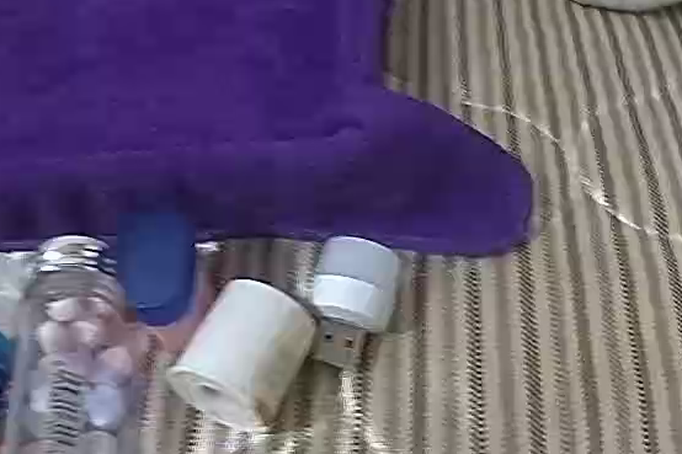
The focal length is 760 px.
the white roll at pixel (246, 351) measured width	1 inch
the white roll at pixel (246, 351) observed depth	7 inches
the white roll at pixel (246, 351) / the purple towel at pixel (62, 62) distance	7 inches
